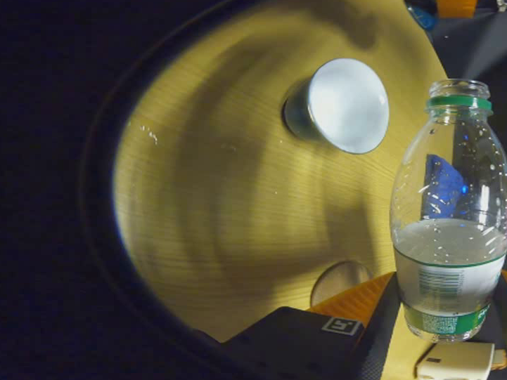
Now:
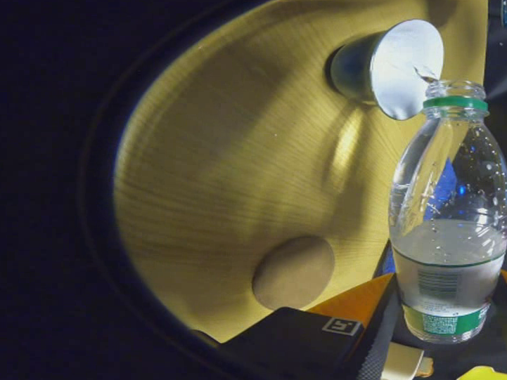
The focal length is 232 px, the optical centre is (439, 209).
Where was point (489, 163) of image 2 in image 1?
moved
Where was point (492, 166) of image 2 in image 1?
moved
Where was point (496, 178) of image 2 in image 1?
moved
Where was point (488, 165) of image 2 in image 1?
moved
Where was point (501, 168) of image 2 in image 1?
moved
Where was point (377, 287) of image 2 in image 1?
on the gripper
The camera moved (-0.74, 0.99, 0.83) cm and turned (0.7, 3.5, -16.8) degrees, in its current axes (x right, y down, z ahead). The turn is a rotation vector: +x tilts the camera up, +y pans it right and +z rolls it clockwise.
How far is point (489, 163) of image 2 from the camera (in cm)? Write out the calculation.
In image 1: it moved, so can't triangulate
Depth by eye ~ 10.2 cm
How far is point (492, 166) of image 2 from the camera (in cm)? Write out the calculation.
In image 1: it moved, so can't triangulate
Depth by eye ~ 10.2 cm
